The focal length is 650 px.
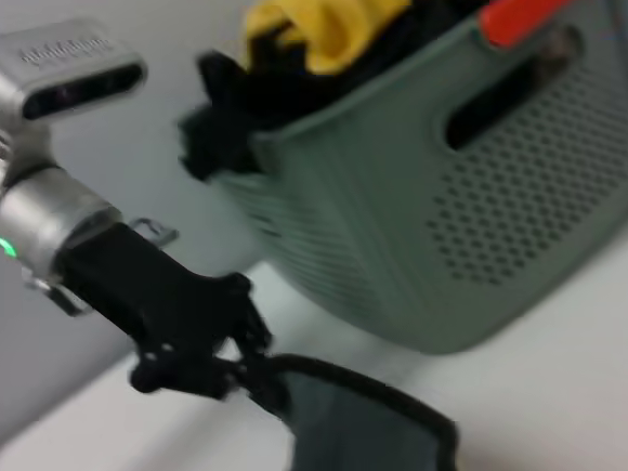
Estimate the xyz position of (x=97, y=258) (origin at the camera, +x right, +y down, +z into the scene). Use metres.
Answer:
(-0.146, 0.015, 0.449)

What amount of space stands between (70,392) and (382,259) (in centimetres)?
43.7

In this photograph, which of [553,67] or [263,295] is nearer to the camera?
[553,67]

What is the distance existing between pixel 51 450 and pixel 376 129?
499 mm

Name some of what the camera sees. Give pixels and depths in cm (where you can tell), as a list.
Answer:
- box (457, 221): 51.8 cm
- towel (370, 447)
- yellow cloth (327, 15): 45.8 cm

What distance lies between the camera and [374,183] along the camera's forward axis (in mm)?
479

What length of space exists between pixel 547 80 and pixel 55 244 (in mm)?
393

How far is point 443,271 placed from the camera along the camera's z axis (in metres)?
0.524

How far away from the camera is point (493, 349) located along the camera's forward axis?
0.556 meters

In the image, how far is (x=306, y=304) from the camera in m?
0.744

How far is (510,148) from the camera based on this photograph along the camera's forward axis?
0.527 metres

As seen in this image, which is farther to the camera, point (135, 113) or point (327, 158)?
point (135, 113)

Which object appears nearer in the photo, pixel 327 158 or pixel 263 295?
pixel 327 158

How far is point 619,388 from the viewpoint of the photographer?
46.2cm

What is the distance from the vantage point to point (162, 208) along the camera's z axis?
0.715 m

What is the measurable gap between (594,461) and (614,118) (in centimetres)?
30.3

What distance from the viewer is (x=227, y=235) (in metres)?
0.752

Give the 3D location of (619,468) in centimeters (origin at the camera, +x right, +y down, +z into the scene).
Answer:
(19.0, 14.5, 40.9)
